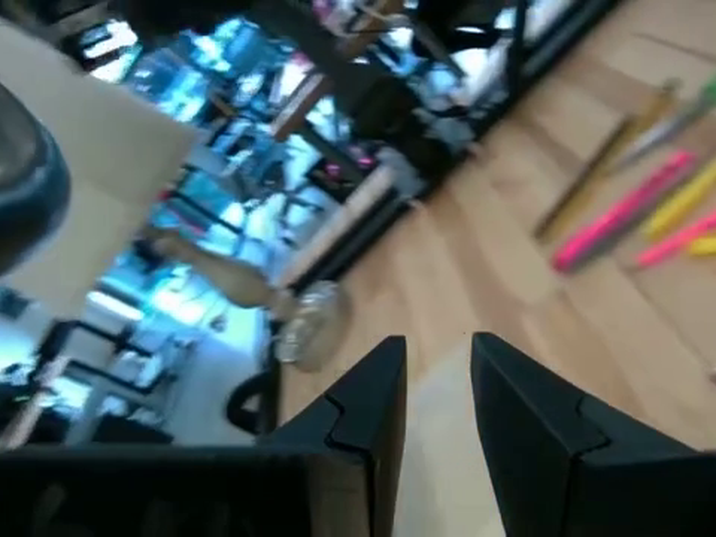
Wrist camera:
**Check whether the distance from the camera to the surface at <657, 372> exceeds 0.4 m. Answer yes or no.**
no

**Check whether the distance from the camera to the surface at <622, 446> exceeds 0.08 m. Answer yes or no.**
no

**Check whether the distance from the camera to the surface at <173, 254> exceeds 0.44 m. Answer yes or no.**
yes

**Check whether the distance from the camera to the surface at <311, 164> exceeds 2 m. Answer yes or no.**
yes

